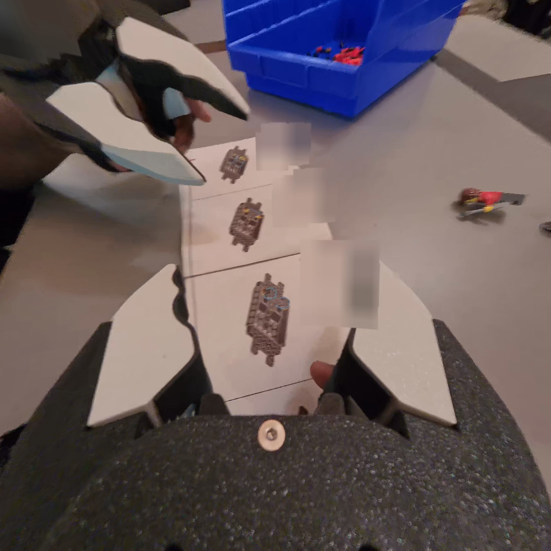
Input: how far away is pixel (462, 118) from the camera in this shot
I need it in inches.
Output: 11.3 in
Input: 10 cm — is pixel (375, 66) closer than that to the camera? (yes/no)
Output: no
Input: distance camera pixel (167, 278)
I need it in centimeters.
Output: 10.6 cm
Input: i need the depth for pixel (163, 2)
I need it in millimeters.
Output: 547 mm
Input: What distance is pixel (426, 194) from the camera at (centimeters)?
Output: 22.6 cm
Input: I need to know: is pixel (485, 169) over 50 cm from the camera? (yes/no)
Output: no
